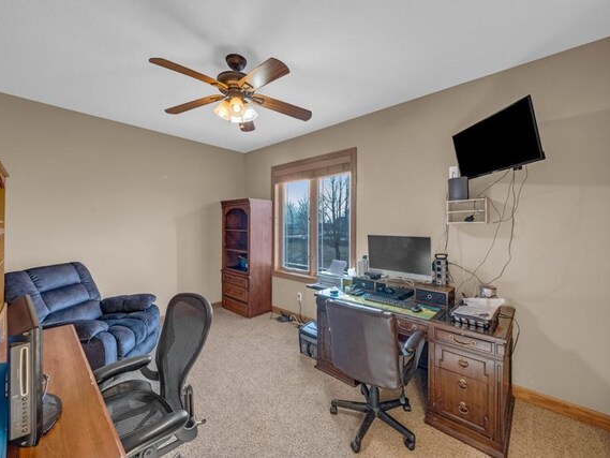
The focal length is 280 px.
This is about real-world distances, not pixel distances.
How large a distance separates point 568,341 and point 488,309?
701 mm

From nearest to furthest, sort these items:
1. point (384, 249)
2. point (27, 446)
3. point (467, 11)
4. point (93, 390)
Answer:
point (27, 446)
point (93, 390)
point (467, 11)
point (384, 249)

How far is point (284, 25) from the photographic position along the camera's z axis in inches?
71.5

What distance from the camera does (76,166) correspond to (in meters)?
3.24

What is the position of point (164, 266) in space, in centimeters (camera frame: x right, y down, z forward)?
(-200, 54, 400)

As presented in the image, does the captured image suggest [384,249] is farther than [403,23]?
Yes

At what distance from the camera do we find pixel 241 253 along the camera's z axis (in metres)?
4.49

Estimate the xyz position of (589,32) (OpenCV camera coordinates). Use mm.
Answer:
(1891, -1305, 1871)

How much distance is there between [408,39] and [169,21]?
5.20 ft

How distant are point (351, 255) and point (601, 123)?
2.38 metres

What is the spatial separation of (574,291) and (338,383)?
1.97 m

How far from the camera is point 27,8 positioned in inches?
65.6

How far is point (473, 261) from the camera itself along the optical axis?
8.20 feet

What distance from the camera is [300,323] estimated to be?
154 inches

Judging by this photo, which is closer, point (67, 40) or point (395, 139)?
point (67, 40)

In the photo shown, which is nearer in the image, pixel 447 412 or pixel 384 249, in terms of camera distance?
pixel 447 412

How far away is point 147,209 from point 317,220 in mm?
2342

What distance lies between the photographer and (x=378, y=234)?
316 cm

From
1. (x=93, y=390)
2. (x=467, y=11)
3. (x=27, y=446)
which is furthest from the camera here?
(x=467, y=11)

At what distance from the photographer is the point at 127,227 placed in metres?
3.65

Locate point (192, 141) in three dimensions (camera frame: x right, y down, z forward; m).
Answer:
(-1.72, -1.34, 4.29)

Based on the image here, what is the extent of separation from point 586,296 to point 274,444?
2410 millimetres

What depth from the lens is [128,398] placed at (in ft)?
4.99
